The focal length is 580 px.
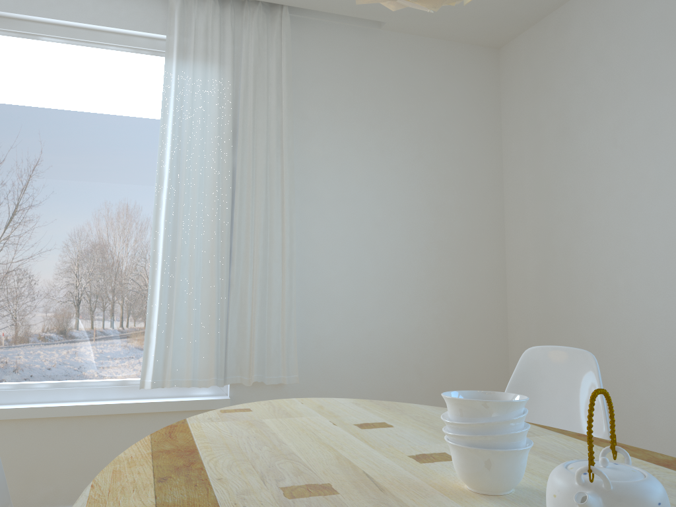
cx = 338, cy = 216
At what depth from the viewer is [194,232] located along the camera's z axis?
9.80 ft

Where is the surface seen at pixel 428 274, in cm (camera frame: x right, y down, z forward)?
(54, 35, 349)

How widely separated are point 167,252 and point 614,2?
257cm

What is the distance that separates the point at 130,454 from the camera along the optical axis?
122 cm

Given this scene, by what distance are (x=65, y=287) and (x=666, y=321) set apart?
9.28 ft

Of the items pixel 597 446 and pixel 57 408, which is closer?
pixel 597 446

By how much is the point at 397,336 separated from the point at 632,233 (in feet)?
4.47

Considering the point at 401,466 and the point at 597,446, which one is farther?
the point at 597,446

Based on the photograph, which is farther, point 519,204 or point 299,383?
point 519,204

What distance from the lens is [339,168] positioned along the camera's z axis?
3.40 m

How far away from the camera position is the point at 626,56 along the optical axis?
2.83 m

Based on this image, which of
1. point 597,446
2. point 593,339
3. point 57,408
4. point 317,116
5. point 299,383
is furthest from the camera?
point 317,116

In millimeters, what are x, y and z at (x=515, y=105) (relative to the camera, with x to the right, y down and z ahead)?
(1113, -699, 3668)

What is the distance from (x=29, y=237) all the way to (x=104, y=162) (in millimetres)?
525

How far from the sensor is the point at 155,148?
3169 mm

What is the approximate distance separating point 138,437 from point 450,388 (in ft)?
5.71

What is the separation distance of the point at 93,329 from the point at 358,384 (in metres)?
1.44

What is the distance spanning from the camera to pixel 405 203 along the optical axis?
350 centimetres

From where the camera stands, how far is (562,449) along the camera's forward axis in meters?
1.29

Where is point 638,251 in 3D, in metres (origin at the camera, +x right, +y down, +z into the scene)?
(1.39, 0.16, 2.69)

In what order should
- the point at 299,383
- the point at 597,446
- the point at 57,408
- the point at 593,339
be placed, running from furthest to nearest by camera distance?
the point at 299,383 → the point at 593,339 → the point at 57,408 → the point at 597,446

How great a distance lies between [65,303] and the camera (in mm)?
2930

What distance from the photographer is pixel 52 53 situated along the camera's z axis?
3066 millimetres
